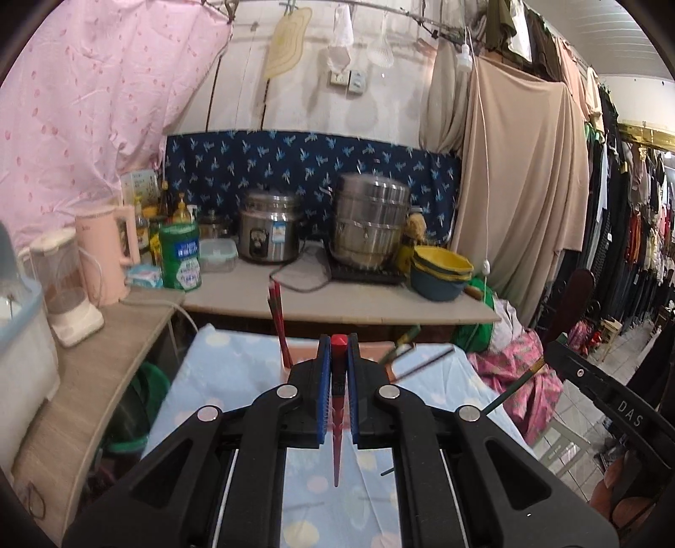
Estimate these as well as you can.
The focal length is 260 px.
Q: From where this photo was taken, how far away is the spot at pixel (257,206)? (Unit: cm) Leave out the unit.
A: 85.7
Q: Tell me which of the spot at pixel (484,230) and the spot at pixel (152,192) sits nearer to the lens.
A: spot at pixel (152,192)
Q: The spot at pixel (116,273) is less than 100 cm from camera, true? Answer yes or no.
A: yes
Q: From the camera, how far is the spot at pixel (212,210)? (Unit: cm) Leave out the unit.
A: 101.3
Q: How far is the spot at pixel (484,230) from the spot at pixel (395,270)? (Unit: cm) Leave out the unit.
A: 55.7
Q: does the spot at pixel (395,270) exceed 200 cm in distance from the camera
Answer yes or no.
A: no
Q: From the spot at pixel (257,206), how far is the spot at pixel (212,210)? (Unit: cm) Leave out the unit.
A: 31.1
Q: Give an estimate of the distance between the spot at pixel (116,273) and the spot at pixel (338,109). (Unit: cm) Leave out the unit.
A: 114.1
